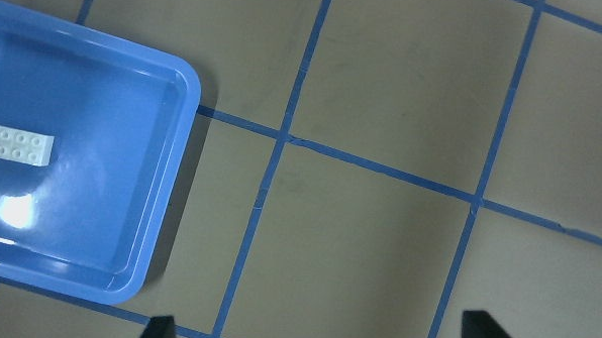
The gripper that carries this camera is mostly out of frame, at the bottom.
- What side-to-side motion aligns the claw with the blue tray located at (69, 227)?
- Left: 9.5in.
- How far forward is the blue tray located at (69, 227), measured from the fingertips along where the gripper points?
- 13.5in.
